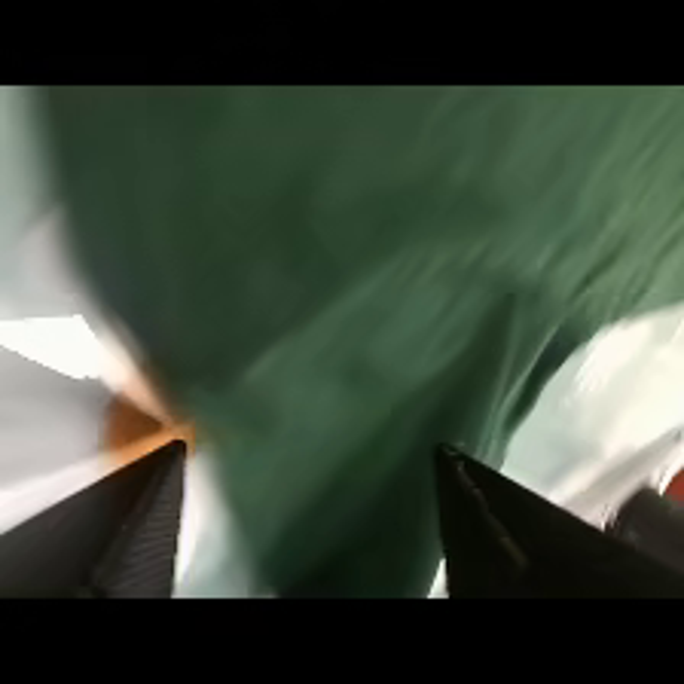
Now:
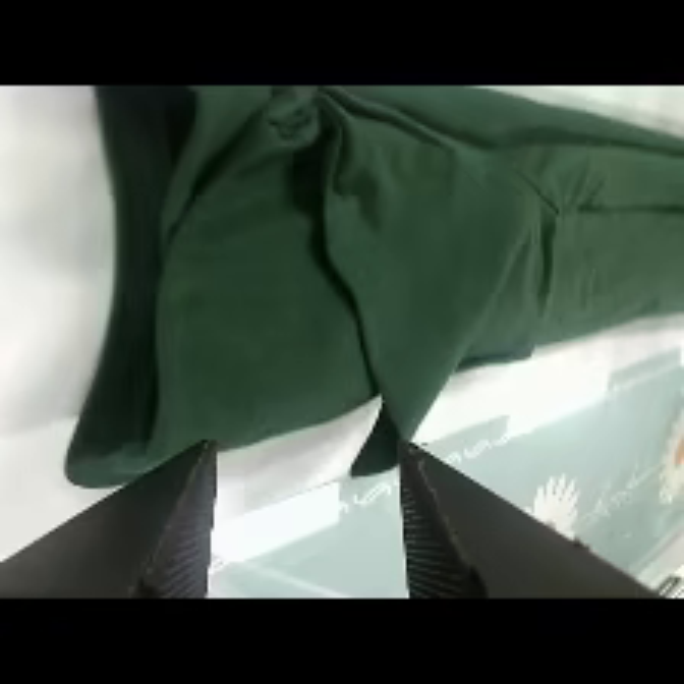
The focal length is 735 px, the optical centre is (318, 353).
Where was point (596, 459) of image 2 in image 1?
out of view
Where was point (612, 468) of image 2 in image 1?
out of view
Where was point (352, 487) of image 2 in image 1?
out of view
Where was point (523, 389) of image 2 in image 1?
out of view
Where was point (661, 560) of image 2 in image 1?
out of view
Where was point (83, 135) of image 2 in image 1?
out of view
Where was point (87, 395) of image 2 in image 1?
out of view
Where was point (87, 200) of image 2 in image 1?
out of view
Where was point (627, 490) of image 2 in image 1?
out of view
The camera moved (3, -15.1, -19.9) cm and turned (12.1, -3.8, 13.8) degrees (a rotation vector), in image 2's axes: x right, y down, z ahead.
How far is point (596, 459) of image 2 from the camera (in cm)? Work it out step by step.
In image 1: out of view, so can't triangulate
Depth by eye ≈ 61.8 cm
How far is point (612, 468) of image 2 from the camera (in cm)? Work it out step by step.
In image 1: out of view, so can't triangulate
Depth by eye ≈ 64.8 cm
